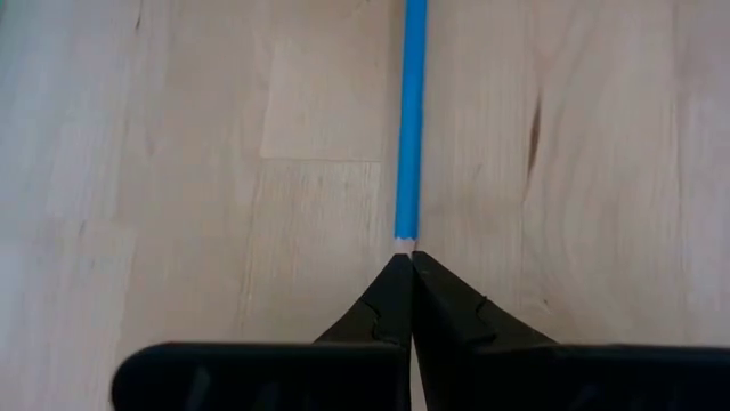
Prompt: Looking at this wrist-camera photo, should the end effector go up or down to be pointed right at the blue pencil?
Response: Up.

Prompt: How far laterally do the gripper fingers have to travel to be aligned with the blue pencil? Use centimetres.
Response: Right by 0.3 centimeters.

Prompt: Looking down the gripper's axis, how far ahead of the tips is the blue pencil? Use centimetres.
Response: 2.3 centimeters.

